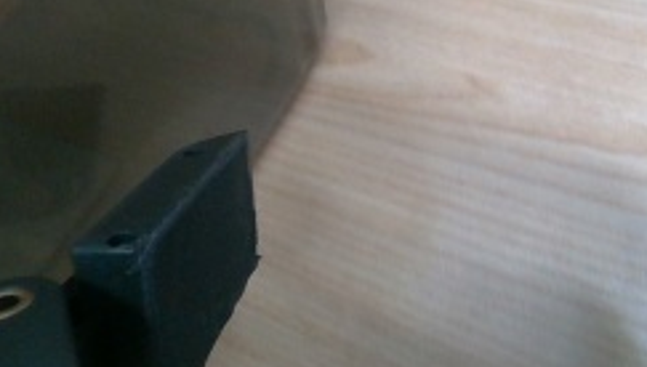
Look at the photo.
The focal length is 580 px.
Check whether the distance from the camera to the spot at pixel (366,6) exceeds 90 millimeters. yes
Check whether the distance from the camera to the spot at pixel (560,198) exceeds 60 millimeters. yes
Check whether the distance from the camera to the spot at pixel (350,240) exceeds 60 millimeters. yes
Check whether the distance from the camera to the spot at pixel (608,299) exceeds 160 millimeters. no
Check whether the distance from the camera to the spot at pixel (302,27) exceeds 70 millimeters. yes
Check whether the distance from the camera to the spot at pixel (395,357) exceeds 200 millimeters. no
